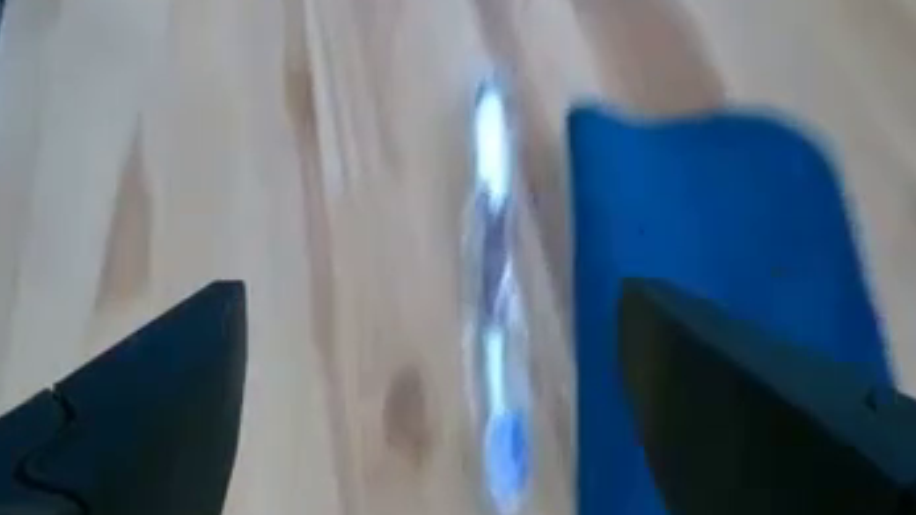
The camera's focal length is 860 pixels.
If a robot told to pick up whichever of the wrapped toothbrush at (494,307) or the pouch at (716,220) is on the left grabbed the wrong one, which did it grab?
the pouch

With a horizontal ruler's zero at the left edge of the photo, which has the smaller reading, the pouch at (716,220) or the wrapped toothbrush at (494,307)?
the wrapped toothbrush

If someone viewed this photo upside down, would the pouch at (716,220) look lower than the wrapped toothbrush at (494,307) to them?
yes

